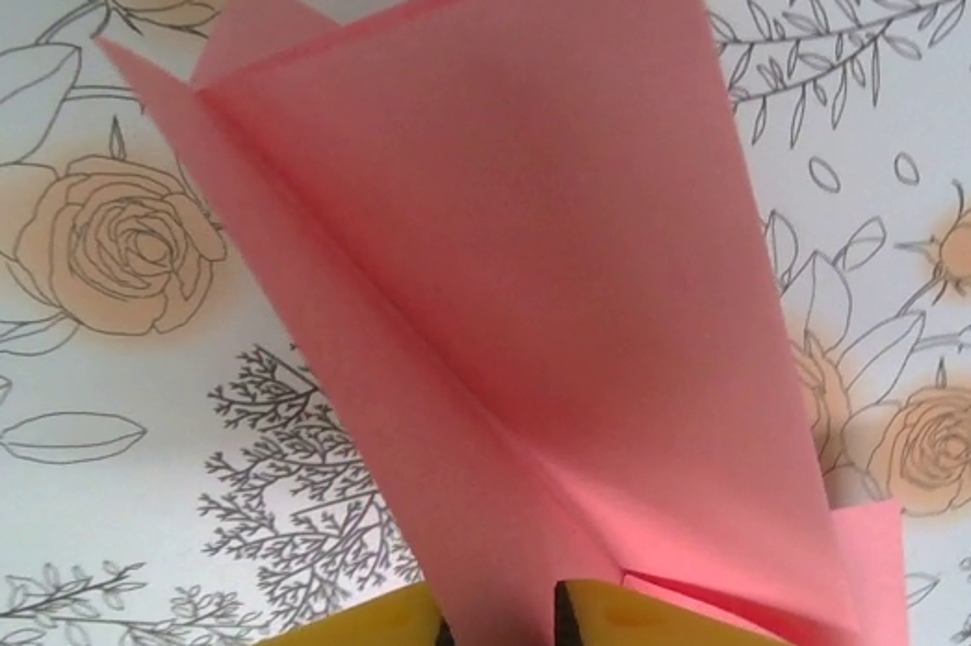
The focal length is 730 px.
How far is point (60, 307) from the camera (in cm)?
10.6
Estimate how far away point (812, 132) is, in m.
0.120
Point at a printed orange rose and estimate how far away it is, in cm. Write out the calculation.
Location: (108, 242)
Endpoints: (55, 305), (127, 162)
Span in the image = sqrt((127 - 55)^2 + (305 - 162)^2) = 160 px
Actual span ≈ 2.4 cm
Distance = focal length * actual span / span in the image = 730 * 2.4 / 160 = 10.9 cm
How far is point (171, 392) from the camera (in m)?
0.112
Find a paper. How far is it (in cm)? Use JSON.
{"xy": [492, 216], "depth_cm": 10.5}
